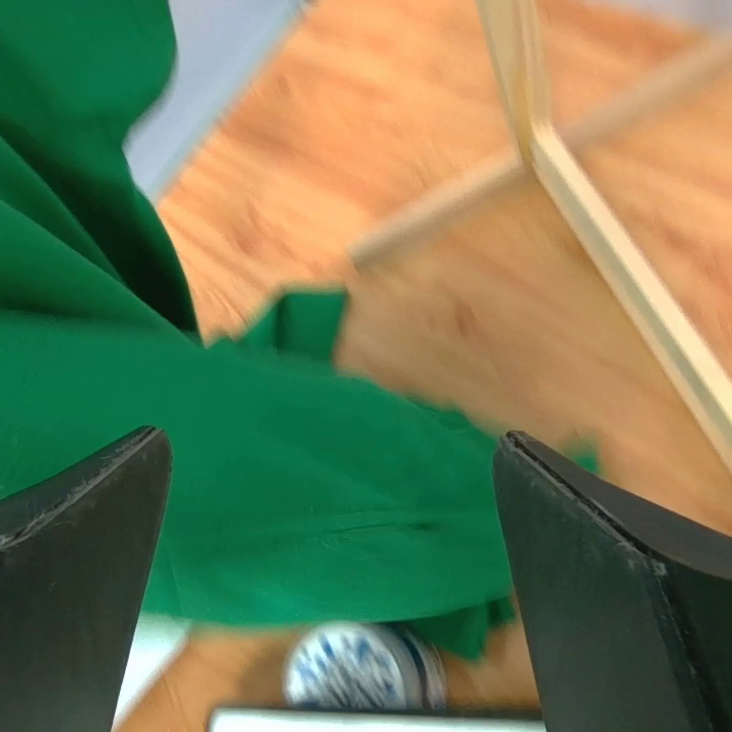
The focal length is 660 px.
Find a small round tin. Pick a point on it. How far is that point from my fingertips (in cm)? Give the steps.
Where the fingertips would meet: pixel (325, 439), depth: about 14.9 cm
Small round tin: pixel (361, 667), depth: about 30.5 cm
Forward = object depth - fingertip depth = 30.5 - 14.9 = 15.6 cm
Right of the fingertips: about 1.6 cm
Down from the fingertips: about 12.5 cm
Straight-line distance = sqrt(forward^2 + right^2 + down^2) = sqrt(15.6^2 + 1.6^2 + 12.5^2) = 20.1 cm
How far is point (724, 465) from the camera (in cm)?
33.6
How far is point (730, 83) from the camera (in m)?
0.397
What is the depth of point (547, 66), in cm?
45.2
